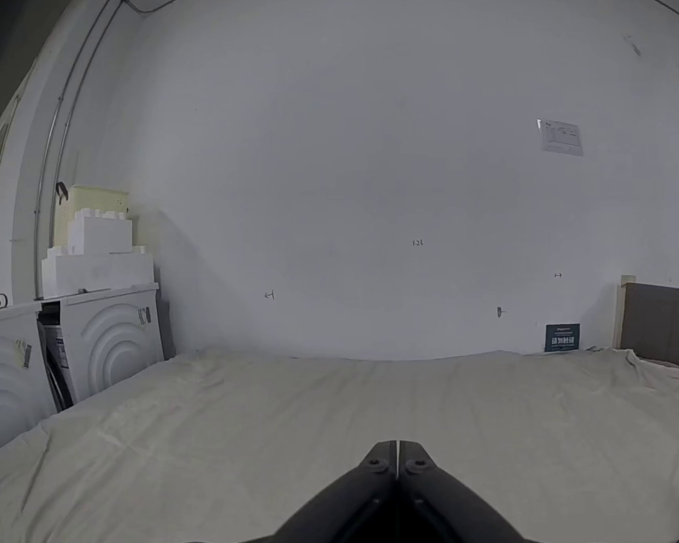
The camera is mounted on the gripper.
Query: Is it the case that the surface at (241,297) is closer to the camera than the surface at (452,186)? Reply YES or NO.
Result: NO
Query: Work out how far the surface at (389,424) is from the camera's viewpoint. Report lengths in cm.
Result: 60.1
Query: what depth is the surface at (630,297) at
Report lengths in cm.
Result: 81.0
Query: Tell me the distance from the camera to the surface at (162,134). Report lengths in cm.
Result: 149.4
